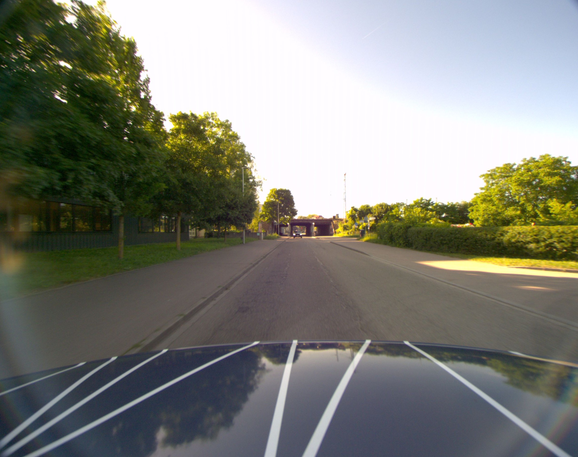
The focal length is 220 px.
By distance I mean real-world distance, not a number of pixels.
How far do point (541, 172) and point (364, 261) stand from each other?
132 ft

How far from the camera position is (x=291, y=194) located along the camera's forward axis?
54433 mm

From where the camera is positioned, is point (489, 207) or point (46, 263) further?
point (489, 207)

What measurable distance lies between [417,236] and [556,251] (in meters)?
6.67

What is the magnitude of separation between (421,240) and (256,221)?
134 ft

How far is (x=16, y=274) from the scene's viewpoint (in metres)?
6.66

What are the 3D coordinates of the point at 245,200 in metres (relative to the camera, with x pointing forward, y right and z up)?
(21.36, -4.28, 2.75)

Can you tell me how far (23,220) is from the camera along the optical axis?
1051cm

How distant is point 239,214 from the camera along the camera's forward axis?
20.7m

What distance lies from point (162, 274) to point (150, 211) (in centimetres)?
329

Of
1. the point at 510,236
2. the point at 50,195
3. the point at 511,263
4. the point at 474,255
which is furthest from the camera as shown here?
the point at 474,255

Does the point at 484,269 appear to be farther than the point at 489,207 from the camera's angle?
No

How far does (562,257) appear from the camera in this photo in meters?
9.55

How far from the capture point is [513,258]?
10.9 metres

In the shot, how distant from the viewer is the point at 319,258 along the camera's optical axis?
1305cm

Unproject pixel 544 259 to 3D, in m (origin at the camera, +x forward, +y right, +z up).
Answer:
(9.96, 12.20, -1.50)

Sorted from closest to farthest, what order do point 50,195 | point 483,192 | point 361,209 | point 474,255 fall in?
1. point 50,195
2. point 474,255
3. point 483,192
4. point 361,209

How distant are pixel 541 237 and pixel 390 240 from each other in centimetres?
1026

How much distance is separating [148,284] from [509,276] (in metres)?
12.4

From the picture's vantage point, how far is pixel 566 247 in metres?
9.34

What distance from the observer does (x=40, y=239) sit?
11.0 meters

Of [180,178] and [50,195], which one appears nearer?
[50,195]

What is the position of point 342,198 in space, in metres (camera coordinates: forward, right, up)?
(75.36, 18.81, 10.42)
